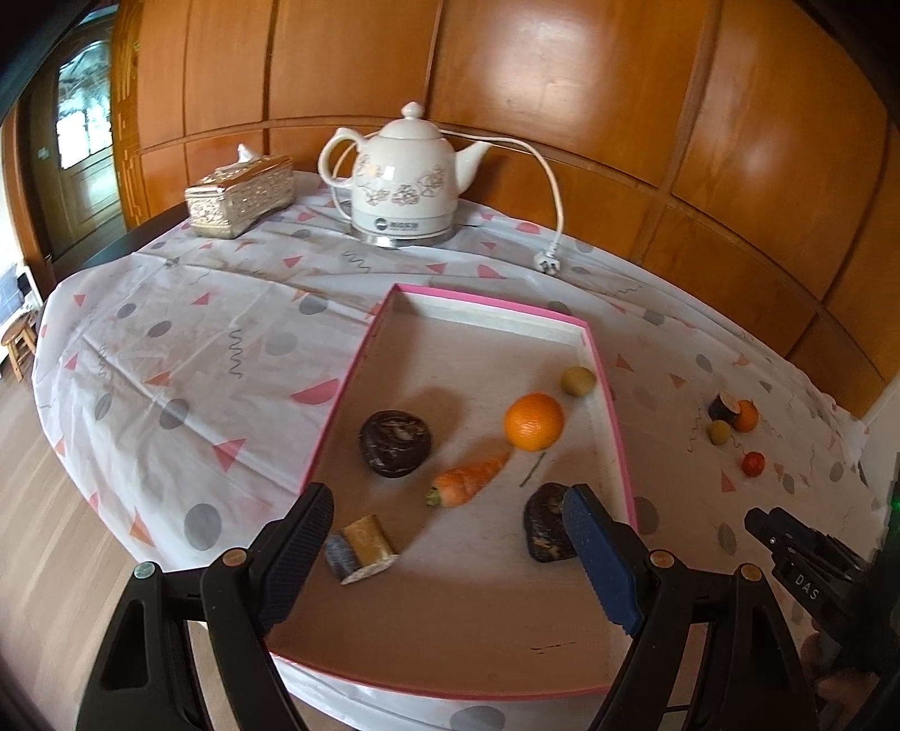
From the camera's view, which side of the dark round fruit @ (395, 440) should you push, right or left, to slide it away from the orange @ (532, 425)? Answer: right
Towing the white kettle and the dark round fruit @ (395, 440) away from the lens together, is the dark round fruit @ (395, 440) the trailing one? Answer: yes
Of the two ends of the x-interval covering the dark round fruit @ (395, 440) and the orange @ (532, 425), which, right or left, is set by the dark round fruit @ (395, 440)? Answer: left
